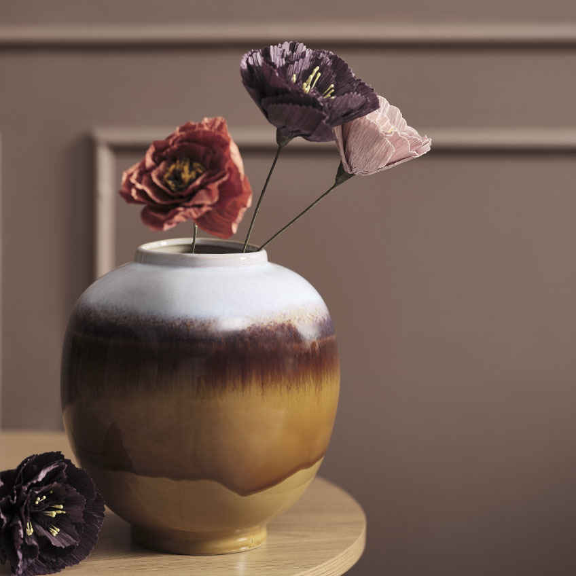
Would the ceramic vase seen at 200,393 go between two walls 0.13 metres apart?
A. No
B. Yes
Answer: A
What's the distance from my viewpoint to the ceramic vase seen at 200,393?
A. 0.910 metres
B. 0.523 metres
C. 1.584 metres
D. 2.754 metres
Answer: A
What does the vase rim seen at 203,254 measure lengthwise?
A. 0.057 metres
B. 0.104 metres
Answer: B
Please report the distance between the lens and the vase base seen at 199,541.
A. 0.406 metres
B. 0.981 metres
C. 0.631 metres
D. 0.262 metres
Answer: B
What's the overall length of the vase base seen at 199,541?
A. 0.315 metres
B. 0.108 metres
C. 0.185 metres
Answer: B
